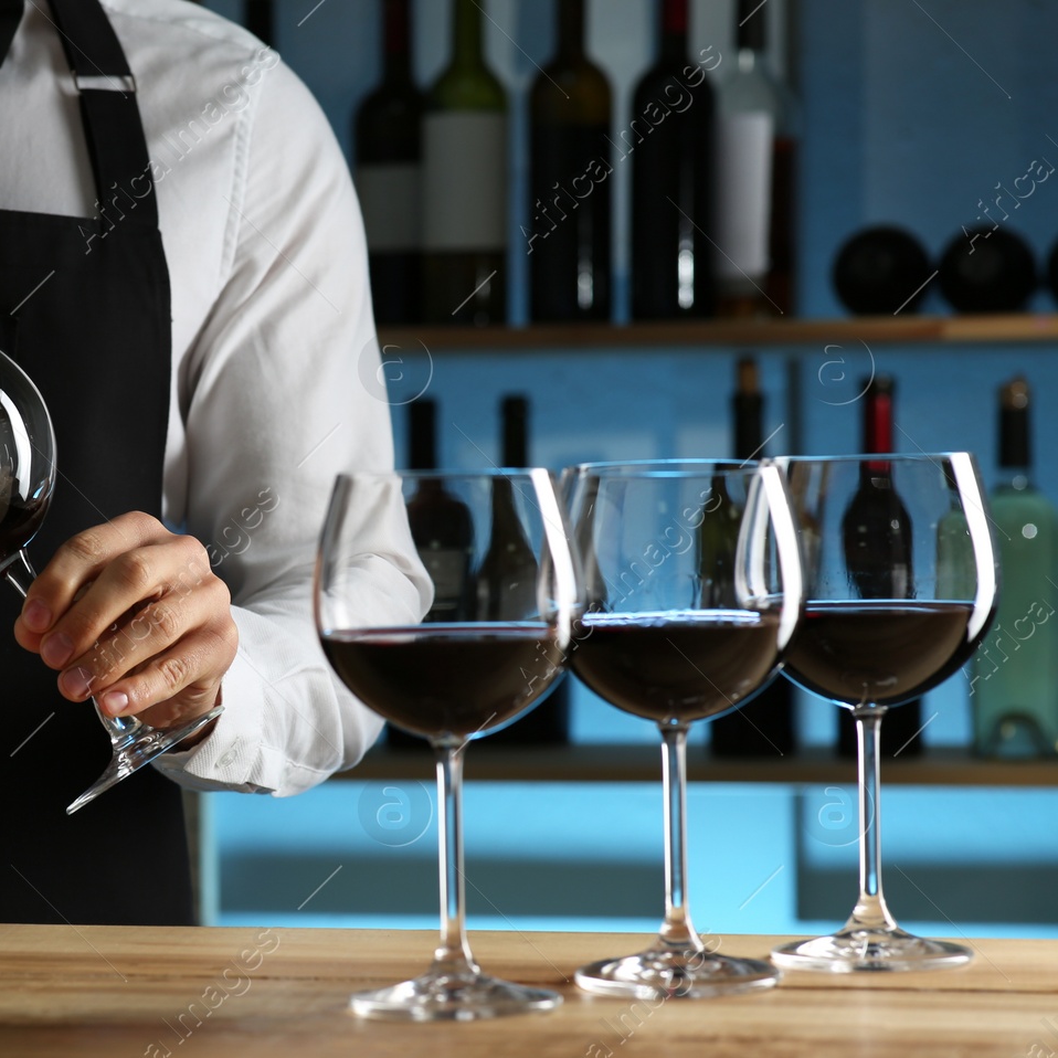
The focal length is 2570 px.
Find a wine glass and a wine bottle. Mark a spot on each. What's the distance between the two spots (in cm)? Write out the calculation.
Wine glass: pixel (448, 662), depth ≈ 86.4 cm
Wine bottle: pixel (774, 698), depth ≈ 202.6 cm
Gap in the image plane ≈ 38.6 cm
Depth gap = 202.6 − 86.4 = 116.2 cm
Total distance = √(gap in the image plane² + depth gap²) = √(38.6² + 116.2²) = 122.4 cm
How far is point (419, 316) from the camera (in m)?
2.033
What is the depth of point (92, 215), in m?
1.448
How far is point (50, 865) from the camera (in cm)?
140.4
